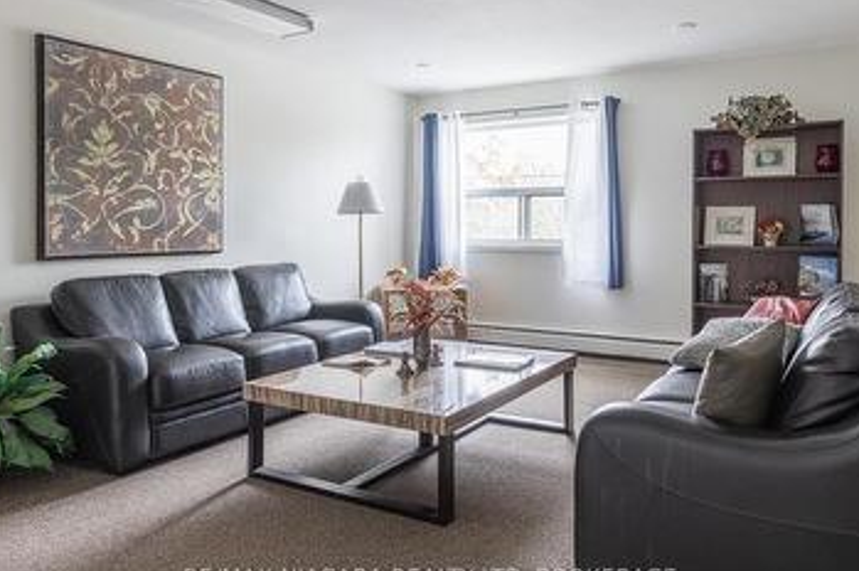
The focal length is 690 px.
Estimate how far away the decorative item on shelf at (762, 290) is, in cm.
487.5
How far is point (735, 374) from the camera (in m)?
1.897
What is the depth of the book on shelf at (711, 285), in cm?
503.5
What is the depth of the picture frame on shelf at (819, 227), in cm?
466.0
